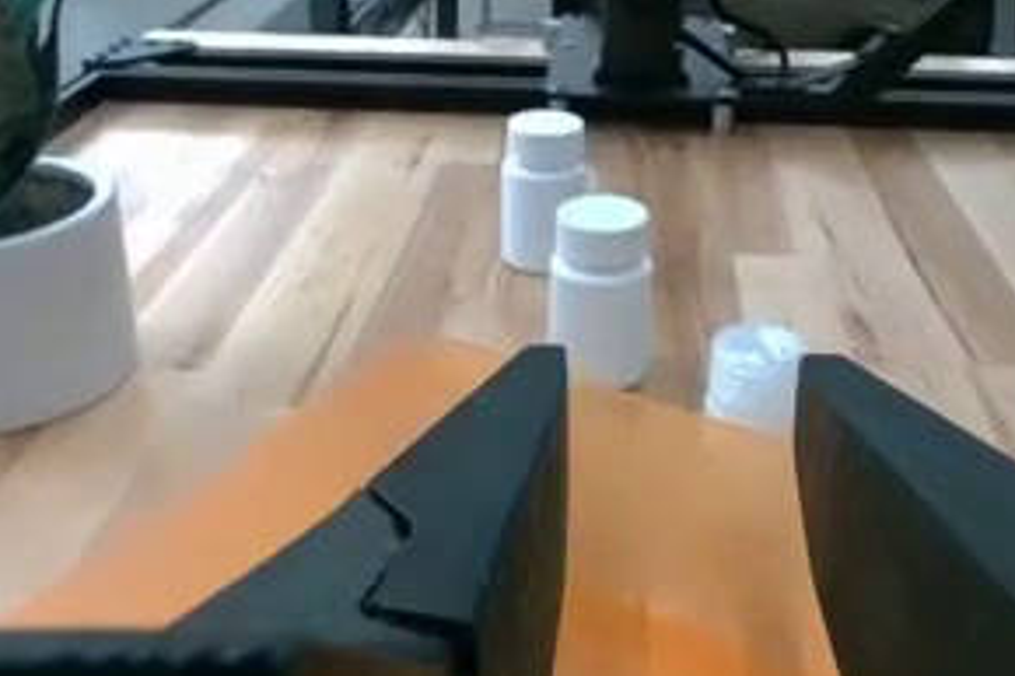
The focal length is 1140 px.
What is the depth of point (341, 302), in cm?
51.9
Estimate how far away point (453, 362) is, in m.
0.356
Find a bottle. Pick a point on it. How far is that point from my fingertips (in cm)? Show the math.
Where the fingertips would meet: at (698, 413), depth ≈ 11.0 cm
Bottle: at (603, 264), depth ≈ 43.4 cm
Forward = object depth - fingertip depth = 43.4 - 11.0 = 32.4 cm
Right of the fingertips ≈ -0.6 cm
Down from the fingertips ≈ 0.0 cm
Total distance = √(forward² + right² + down²) = √(32.4² + (-0.6)² + 0.0²) = 32.4 cm
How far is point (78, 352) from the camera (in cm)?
42.6
